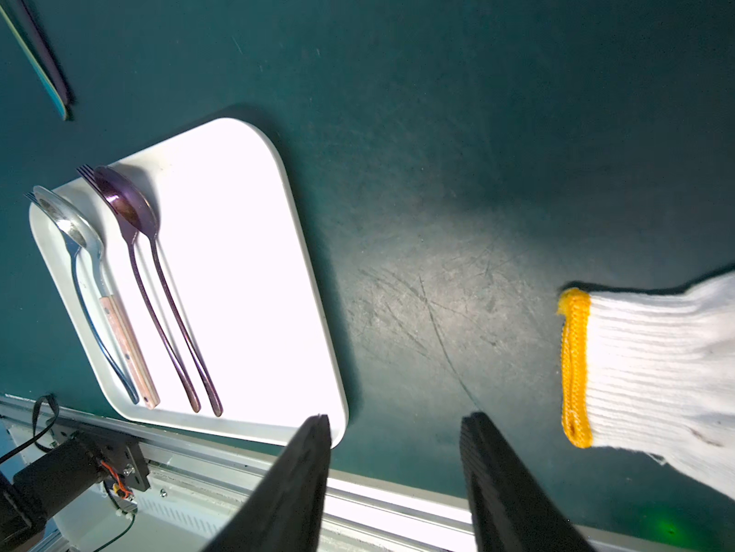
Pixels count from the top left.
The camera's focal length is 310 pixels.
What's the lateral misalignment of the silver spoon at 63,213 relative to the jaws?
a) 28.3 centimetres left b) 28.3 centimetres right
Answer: a
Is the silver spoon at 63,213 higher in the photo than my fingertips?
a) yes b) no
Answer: a
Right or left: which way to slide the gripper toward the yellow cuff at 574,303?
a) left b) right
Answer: b
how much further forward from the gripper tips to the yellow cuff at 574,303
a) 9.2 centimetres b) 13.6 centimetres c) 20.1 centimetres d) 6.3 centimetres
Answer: d
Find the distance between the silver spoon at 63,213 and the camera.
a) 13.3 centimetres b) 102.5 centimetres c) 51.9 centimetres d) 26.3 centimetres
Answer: d
